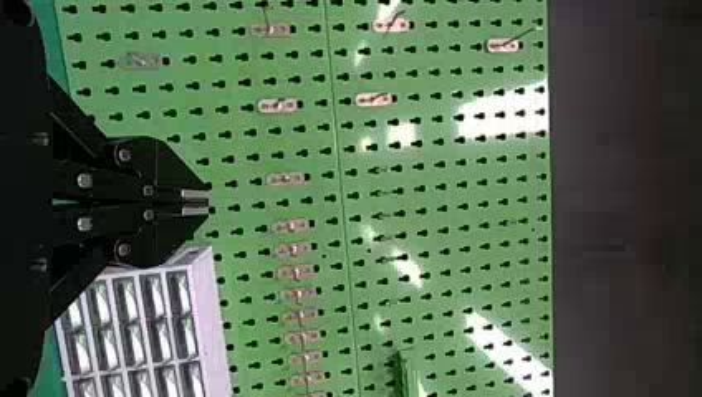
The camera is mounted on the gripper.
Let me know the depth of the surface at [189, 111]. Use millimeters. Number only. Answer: 698
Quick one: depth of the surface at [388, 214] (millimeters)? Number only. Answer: 781
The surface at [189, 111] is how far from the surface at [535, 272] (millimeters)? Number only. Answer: 848
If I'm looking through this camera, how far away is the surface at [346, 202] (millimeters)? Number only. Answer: 763
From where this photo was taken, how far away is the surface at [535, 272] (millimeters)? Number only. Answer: 849
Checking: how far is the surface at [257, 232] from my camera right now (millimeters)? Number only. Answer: 742
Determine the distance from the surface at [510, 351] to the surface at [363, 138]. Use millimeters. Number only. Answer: 626
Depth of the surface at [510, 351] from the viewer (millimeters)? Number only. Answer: 861
